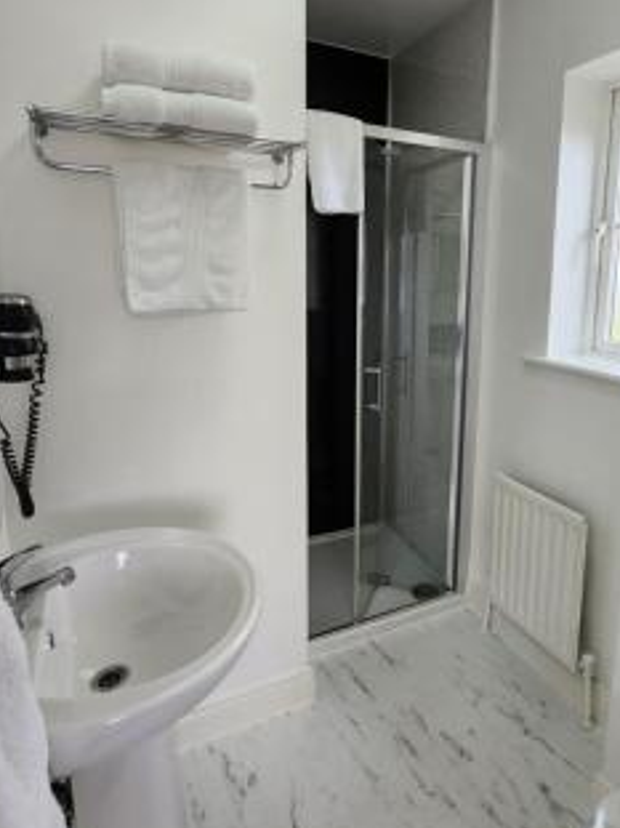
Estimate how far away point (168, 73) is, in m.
1.365
